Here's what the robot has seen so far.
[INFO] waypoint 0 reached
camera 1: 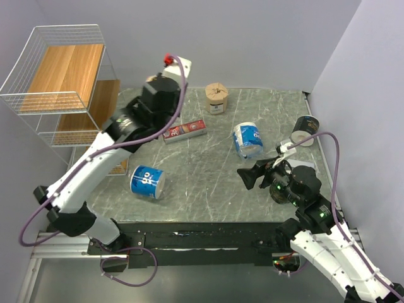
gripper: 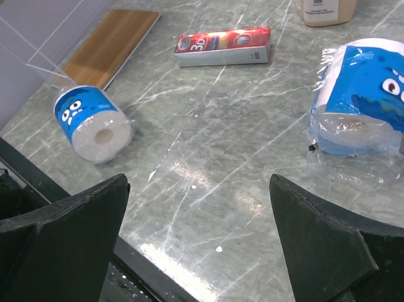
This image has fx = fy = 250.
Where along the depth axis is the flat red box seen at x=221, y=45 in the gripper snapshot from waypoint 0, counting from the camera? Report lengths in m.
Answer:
0.487 m
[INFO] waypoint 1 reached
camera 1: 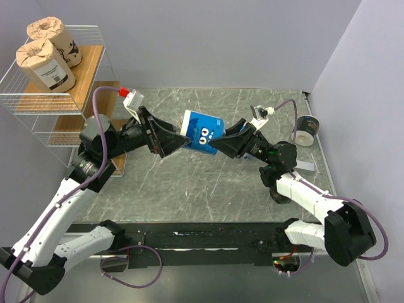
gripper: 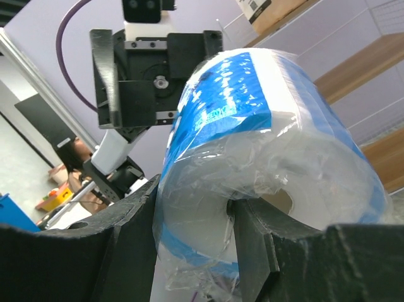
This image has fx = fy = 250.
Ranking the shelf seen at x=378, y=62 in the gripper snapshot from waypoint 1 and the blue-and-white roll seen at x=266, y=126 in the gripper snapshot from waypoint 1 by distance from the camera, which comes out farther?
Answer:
the shelf
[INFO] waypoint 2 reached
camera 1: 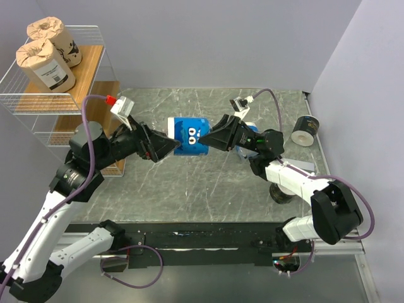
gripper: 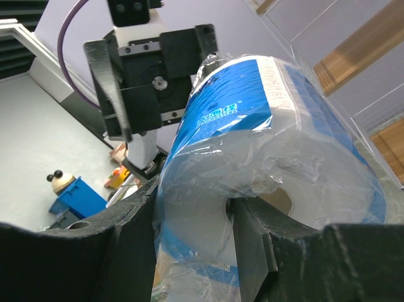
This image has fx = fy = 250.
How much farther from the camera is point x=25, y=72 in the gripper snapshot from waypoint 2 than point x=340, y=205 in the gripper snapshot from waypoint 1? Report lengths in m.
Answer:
2.739 m
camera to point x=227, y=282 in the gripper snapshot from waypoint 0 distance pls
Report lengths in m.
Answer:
0.335 m
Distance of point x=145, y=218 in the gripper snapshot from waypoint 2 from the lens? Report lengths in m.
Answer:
0.101 m
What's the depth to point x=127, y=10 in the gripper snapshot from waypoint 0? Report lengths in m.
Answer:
0.710 m
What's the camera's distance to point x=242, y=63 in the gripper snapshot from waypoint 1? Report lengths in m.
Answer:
0.139 m
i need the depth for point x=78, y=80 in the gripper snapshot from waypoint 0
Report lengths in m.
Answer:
0.632 m
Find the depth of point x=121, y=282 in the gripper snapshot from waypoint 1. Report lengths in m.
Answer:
0.076 m
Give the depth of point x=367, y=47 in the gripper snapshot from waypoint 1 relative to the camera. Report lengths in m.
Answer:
0.570 m
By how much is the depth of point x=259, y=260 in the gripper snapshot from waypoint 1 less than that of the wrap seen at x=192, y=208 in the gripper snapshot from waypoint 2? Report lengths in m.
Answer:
0.040 m
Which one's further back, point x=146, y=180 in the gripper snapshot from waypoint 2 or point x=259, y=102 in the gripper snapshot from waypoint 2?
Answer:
point x=146, y=180 in the gripper snapshot from waypoint 2
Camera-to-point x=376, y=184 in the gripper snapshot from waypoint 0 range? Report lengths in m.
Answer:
0.333 m
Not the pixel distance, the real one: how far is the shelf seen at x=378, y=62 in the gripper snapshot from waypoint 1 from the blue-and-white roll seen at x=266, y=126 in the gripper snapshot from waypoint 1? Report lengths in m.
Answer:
0.482 m
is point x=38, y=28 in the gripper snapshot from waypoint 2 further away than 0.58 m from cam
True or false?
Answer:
true
